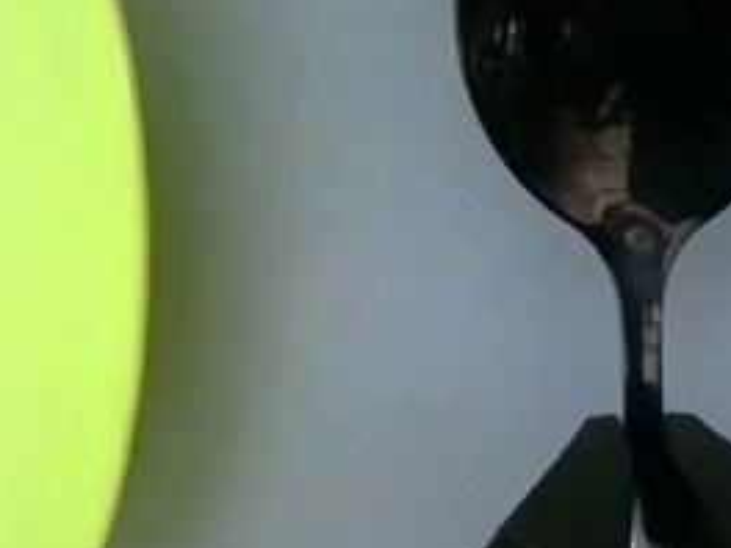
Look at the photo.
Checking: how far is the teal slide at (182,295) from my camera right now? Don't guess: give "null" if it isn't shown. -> null
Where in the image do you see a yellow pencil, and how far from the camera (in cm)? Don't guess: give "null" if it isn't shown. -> null
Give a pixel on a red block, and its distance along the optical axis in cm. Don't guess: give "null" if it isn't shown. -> null
At which pixel can you see a dark spoon, and how far away, in cm? Don't guess: give "null" if it isn't shown. -> (649,37), 9.3 centimetres
